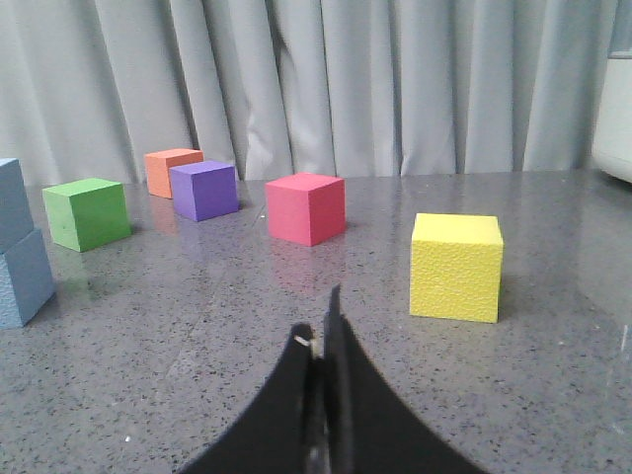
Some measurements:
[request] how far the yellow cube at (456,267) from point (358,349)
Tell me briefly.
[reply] Straight-line distance, the yellow cube at (456,267) to point (358,349): 253 mm.
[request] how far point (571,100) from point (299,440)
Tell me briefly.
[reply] Straight-line distance, point (571,100) to point (299,440): 783 mm.
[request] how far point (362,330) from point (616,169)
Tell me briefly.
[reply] Straight-line distance, point (362,330) to point (616,169): 470 mm.
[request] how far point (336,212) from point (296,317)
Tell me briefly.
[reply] Straight-line distance, point (336,212) to point (296,317): 183 mm.
